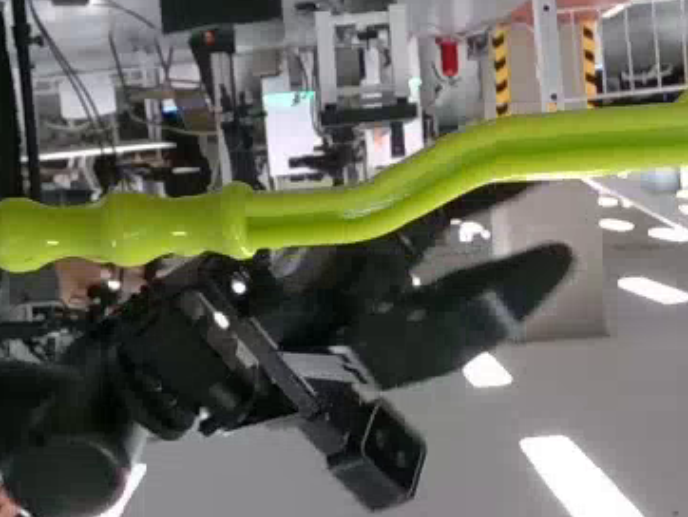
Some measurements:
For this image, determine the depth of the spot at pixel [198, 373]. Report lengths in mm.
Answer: 370 mm
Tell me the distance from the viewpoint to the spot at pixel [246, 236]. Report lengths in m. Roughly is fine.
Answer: 0.14 m
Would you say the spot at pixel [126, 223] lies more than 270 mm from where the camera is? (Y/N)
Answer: N
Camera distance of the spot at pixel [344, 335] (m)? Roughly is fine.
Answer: 0.35 m
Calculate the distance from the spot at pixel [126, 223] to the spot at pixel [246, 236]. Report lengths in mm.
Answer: 23 mm
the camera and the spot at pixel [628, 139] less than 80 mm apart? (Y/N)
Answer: N
